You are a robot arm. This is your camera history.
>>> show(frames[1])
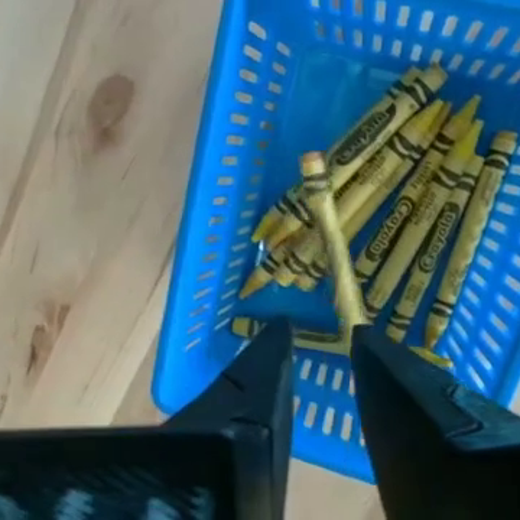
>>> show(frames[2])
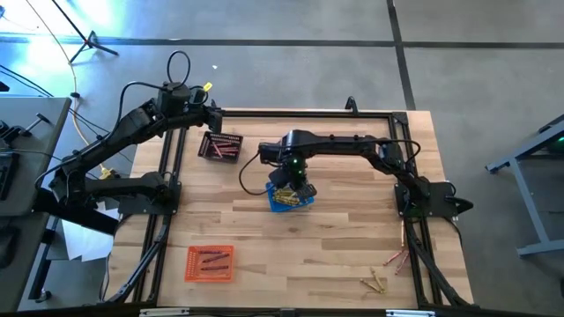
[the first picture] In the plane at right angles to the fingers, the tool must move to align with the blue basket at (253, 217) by 2.5 centimetres to the left and 0.4 centimetres up.
